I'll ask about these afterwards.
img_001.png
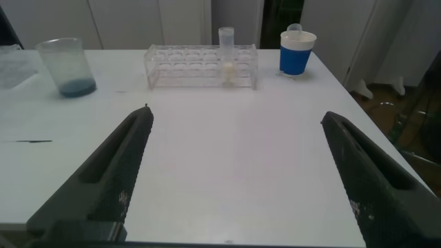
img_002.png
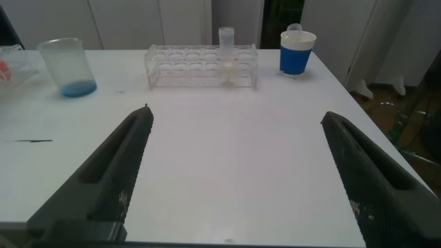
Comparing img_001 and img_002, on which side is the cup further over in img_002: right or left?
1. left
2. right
2. right
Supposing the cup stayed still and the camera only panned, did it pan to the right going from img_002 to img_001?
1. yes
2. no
1. yes
